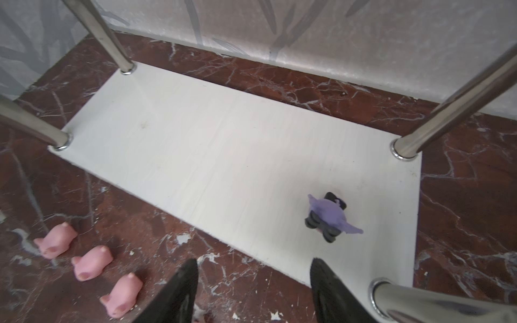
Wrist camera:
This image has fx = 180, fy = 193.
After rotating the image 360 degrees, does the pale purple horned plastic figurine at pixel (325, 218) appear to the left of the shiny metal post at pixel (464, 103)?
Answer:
yes
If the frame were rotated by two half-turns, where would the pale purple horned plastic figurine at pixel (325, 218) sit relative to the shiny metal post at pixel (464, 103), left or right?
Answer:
left
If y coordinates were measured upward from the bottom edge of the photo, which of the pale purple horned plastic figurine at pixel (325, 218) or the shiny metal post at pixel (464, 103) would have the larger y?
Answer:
the shiny metal post
